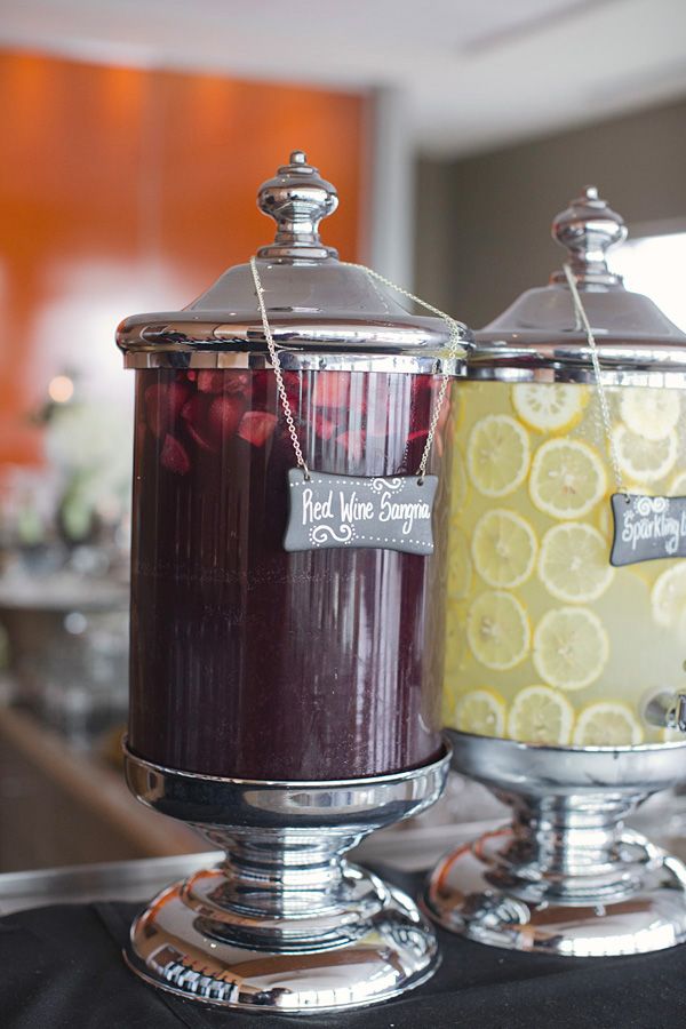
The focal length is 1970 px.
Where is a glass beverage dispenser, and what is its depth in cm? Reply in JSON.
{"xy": [282, 619], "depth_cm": 131.3}
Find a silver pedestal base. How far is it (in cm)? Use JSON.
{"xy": [282, 893], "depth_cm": 139.2}
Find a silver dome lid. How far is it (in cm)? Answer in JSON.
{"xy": [295, 302], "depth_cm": 133.1}
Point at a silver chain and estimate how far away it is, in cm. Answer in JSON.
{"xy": [597, 374], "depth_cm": 143.7}
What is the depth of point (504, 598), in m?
1.47
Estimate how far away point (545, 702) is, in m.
1.46
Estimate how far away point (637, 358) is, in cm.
144.0
